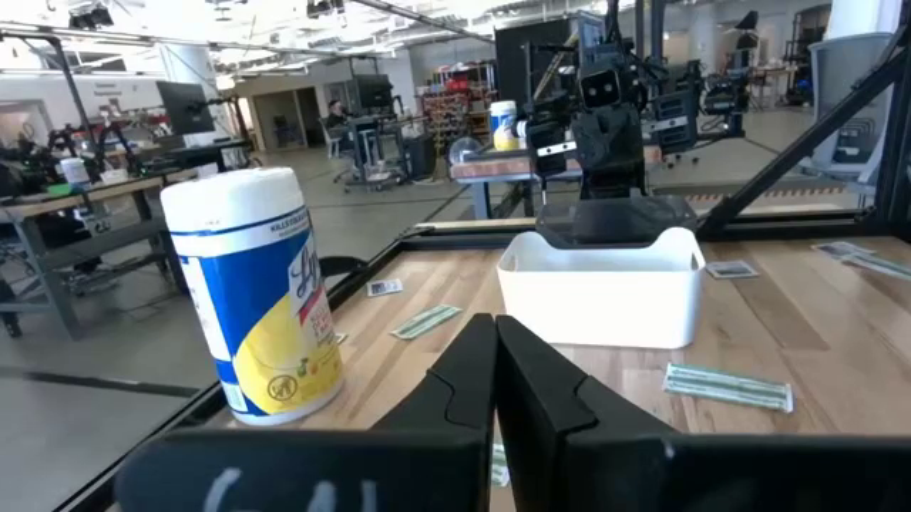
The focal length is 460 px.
> The green-and-white strip packet at 698,381: still ahead of the fingertips after they advance 50 centimeters in the direction they face? Format: JSON
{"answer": false}
> left/right + up/down from the gripper axis to the green-and-white strip packet at 698,381
Give it in centimeters. Format: JSON Use signs: + is right and up.
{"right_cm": 18.6, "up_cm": -16.8}
